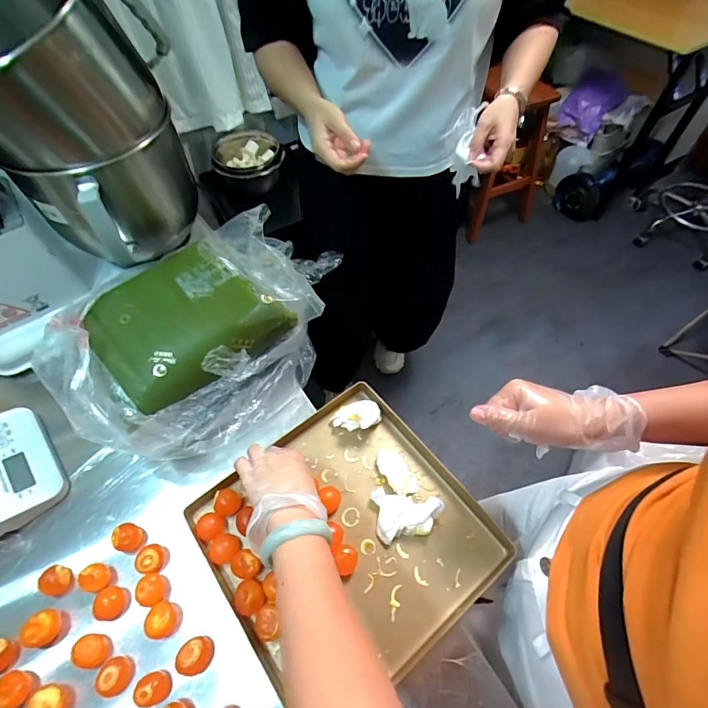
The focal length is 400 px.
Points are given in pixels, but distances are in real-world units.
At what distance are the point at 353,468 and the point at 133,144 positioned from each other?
53.4 centimetres

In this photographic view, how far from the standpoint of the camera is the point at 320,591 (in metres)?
0.294

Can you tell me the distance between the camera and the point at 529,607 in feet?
1.238

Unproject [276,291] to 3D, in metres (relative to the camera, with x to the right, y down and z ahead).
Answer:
(-0.119, -0.095, 0.606)

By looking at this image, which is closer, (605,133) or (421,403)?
(421,403)

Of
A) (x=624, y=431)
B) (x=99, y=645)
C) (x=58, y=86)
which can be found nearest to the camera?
(x=624, y=431)

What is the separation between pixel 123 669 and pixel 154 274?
17.69 inches

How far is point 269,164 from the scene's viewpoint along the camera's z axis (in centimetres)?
162.6

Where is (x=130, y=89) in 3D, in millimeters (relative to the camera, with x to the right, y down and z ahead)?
(-288, -341, 511)

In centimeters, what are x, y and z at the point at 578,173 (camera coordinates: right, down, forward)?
(122.3, -98.7, 216.5)

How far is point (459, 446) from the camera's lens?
1.391 m

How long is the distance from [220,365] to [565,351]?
1.599m

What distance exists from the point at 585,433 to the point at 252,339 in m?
0.377

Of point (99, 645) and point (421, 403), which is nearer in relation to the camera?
point (99, 645)

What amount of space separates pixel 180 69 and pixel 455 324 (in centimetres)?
144.8

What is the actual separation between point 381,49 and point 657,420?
0.650m

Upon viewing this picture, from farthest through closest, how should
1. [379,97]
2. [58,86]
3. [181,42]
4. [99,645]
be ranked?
[181,42] > [379,97] > [58,86] > [99,645]

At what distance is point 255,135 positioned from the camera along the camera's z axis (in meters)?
1.737

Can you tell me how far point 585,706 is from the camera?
0.304 m

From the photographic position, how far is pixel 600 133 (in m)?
2.176

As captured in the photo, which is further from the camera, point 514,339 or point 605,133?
point 605,133

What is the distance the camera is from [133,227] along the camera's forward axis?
581 mm

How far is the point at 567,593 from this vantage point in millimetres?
331
